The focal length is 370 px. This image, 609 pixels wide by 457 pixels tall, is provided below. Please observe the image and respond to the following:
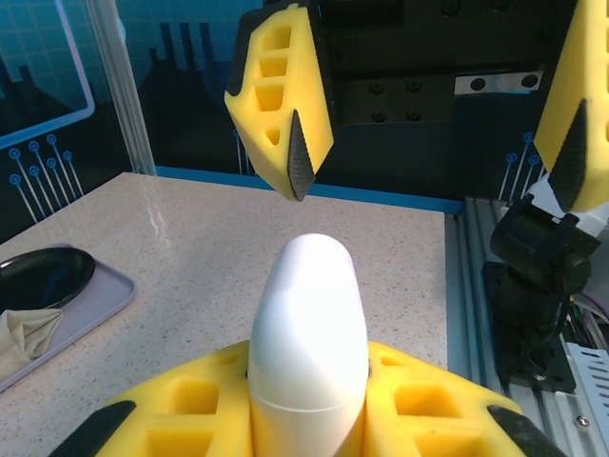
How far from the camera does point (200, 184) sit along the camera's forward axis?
785 mm

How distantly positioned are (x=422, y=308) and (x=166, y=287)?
34.6 cm

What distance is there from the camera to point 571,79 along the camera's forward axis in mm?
101

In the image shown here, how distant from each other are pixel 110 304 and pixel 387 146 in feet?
1.761

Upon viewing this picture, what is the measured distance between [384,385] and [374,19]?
0.464 feet

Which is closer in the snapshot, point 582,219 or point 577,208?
point 577,208

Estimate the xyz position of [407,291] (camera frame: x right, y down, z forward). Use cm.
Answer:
(13.8, 8.5, 49.4)

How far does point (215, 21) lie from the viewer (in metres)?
0.687

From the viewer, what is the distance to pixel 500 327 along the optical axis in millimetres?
429

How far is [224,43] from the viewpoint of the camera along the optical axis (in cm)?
70.2

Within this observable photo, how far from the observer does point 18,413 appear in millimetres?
359

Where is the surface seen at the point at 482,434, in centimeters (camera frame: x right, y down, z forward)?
(2.6, 3.0, 5.4)

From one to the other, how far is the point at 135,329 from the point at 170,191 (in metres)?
0.374

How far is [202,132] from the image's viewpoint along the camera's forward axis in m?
0.819

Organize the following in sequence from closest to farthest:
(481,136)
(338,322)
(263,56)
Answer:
(338,322) < (263,56) < (481,136)

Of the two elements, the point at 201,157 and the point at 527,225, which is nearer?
the point at 527,225

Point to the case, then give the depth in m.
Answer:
[307,328], 0.059 m

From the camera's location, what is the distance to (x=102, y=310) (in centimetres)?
47.2
